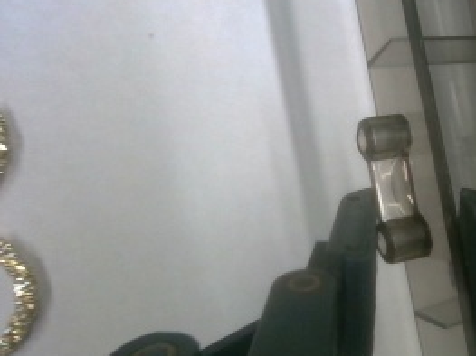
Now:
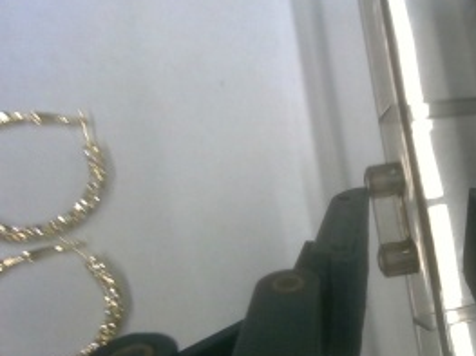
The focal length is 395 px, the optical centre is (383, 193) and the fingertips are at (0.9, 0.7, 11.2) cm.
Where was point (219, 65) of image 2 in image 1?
[148, 13]
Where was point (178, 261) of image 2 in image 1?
[105, 241]
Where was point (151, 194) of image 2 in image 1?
[68, 165]
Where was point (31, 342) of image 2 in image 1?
out of view
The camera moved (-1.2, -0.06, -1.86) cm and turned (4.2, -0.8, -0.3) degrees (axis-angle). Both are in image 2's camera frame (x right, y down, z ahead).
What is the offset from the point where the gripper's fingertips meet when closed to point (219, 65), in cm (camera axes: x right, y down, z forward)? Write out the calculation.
Same point in image 1: (148, 13)
Lens distortion: small
Without the rotation = (148, 13) rotated by (-4.2, 0.8, 0.3) degrees = (163, 47)
Parallax in x = 163 − 219 = -56 px
Pixels from centre = 163 − 383 = -220 px
Depth = (focal length × move right − pixels from centre × move ahead) ÷ parallax = (395 × (-1.2) − (-220) × (-1.86)) ÷ (-56) = (-474 − 409.2) ÷ (-56) = -883.2 ÷ (-56) = 15.8 cm
Right of the camera = (x − centre x) × depth ÷ focal length = (219 − 383) × 15.8 ÷ 395 = -6.6 cm
Down from the camera = (y − centre y) × depth ÷ focal length = (65 − 193) × 15.8 ÷ 395 = -5.1 cm
From the fingertips = (right, down, depth) − fingertips = (-6.6, -5.1, 15.8) − (0.9, 0.7, 11.2) = (-7.5, -5.8, 4.6) cm
Between the fingers? no
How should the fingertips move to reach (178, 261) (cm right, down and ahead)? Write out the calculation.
Same point in image 1: (105, 241)
Lens distortion: small
Without the rotation = (105, 241) rotated by (-4.2, 0.8, 0.3) degrees = (110, 269)
Parallax in x = 110 − 178 = -68 px
Pixels from centre = 110 − 383 = -273 px
Depth = (focal length × move right − pixels from centre × move ahead) ÷ parallax = (395 × (-1.2) − (-273) × (-1.86)) ÷ (-68) = (-474 − 507.78) ÷ (-68) = -981.78 ÷ (-68) = 14.4 cm
Right of the camera = (x − centre x) × depth ÷ focal length = (178 − 383) × 14.4 ÷ 395 = -7.5 cm
Down from the camera = (y − centre y) × depth ÷ focal length = (261 − 193) × 14.4 ÷ 395 = 2.5 cm
From the fingertips = (right, down, depth) − fingertips = (-7.5, 2.5, 14.4) − (0.9, 0.7, 11.2) = (-8.4, 1.8, 3.2) cm
Between the fingers? no
